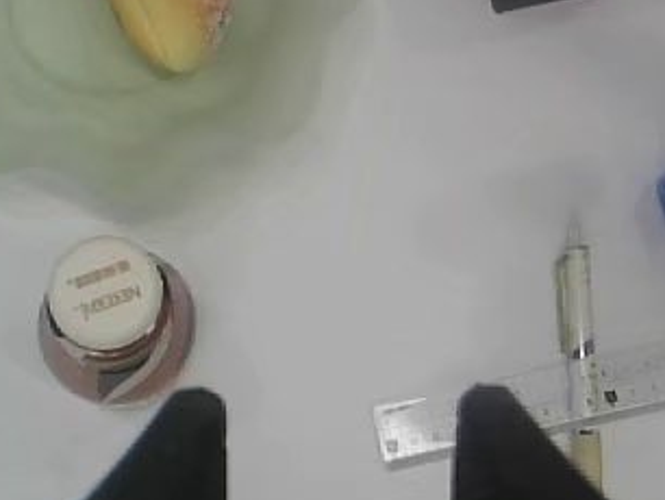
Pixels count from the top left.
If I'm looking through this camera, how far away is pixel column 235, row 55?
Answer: 49.0 cm
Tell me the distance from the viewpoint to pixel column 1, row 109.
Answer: 46.5 cm
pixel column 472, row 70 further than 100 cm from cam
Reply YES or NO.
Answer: NO
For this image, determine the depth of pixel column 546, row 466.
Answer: 10.0 cm
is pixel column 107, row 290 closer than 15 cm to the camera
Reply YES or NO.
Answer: NO
